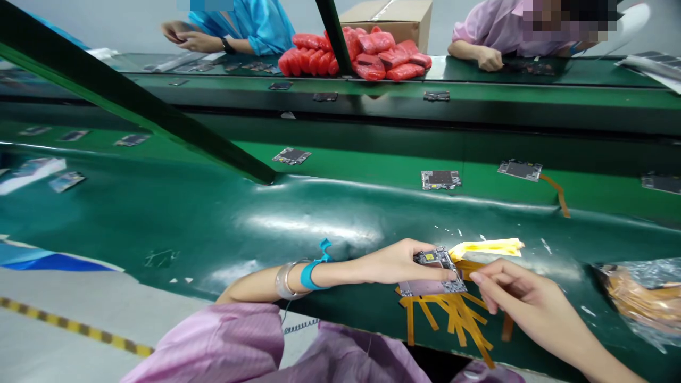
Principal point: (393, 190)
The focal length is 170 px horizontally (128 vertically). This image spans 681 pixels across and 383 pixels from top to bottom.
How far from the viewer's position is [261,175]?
0.393 meters

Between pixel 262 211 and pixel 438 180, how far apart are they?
0.438m

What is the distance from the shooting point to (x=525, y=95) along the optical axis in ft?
2.008

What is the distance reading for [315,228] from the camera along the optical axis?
363 mm

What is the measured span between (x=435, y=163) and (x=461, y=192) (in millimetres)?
126

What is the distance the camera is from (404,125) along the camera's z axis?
0.533 metres

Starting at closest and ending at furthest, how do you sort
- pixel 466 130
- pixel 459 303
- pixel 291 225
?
pixel 459 303 < pixel 291 225 < pixel 466 130

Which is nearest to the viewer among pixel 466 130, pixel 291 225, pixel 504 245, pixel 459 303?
pixel 459 303

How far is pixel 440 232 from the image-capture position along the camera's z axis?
0.339 m

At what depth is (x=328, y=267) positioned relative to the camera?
0.731 ft

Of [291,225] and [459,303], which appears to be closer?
[459,303]

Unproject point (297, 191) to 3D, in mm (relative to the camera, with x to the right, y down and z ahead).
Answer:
(-237, 3, 411)

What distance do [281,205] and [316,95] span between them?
1.966 feet

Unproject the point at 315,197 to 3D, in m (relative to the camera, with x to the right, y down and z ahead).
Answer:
(-0.187, 0.022, 0.401)

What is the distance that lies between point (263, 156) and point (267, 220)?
267 mm

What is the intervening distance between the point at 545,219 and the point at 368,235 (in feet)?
1.203

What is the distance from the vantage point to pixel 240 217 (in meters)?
0.399

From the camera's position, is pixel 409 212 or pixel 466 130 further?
pixel 466 130

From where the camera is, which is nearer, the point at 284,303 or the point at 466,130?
the point at 284,303

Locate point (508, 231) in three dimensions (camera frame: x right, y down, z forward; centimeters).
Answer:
(23.1, 10.8, 33.3)

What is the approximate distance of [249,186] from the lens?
433 mm

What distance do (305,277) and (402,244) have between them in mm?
143

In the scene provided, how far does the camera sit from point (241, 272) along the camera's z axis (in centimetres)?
33.7
